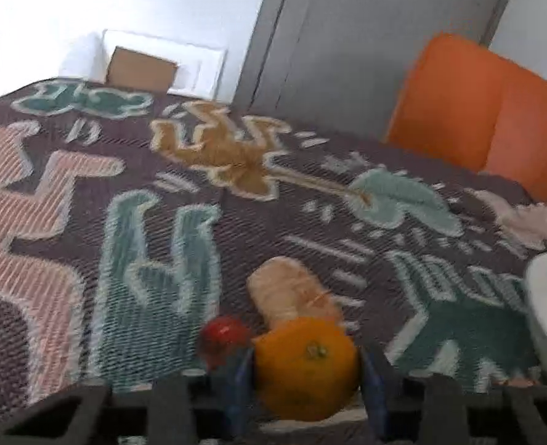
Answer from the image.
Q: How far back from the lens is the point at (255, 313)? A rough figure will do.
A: 234 millimeters.
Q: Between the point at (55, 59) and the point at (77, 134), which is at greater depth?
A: The point at (55, 59).
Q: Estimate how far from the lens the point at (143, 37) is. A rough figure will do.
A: 1516 millimeters.
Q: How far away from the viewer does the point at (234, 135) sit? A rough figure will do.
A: 415 millimeters.
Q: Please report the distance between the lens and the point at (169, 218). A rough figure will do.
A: 281 millimeters.
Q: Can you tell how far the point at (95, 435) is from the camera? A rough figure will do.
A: 75 millimeters.
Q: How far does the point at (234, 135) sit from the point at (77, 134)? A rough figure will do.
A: 143 millimeters.
